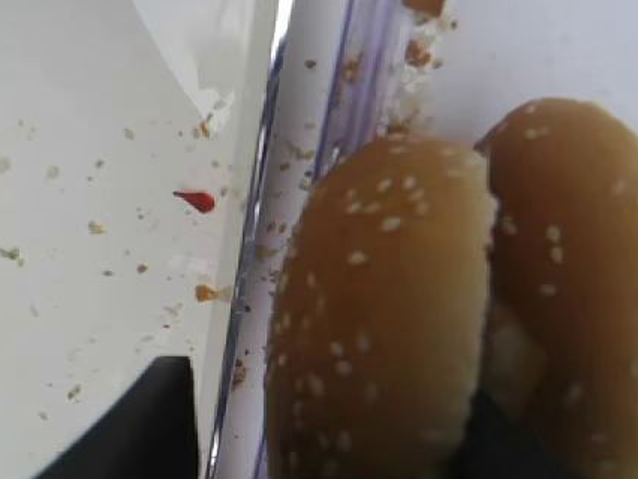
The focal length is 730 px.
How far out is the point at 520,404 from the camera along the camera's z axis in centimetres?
11.6

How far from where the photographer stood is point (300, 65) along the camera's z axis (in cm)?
17.8

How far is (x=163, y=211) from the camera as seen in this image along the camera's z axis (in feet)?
0.643

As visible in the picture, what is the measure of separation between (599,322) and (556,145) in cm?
3.1

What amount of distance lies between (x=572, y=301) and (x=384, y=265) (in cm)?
3.7

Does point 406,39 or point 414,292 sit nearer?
point 414,292

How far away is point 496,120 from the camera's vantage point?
0.586 ft

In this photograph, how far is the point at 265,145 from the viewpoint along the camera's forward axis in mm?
186

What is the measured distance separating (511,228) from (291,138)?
8.0 cm

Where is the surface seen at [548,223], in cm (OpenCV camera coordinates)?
(3.6, -0.3, 11.6)

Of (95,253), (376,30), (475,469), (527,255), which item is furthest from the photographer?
(95,253)

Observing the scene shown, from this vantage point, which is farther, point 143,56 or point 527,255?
point 143,56

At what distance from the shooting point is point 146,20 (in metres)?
0.175

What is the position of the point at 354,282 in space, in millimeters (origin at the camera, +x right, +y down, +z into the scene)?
(4, 5, 91)

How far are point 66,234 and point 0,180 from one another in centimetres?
2.2

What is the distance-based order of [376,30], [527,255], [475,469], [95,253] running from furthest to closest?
1. [95,253]
2. [376,30]
3. [527,255]
4. [475,469]

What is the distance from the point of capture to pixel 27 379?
0.736ft

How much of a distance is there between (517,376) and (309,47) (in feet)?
0.315

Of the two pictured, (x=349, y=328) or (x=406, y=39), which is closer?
(x=349, y=328)

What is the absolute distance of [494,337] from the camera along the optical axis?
0.393ft

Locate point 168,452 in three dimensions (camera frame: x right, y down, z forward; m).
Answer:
(-0.018, 0.025, 0.087)

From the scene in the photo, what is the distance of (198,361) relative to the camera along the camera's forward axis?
8.47 inches

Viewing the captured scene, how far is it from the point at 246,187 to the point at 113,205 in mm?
37
